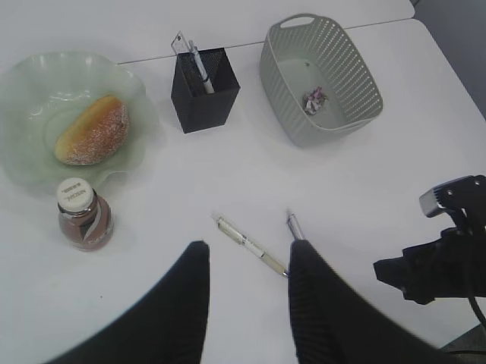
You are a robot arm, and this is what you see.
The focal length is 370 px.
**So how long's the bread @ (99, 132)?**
11.2 cm.

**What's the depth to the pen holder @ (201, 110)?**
54.3 cm.

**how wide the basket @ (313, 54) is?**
17.3 cm.

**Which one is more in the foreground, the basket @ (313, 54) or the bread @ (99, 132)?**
The bread.

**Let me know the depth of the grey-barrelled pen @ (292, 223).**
57.7 cm.

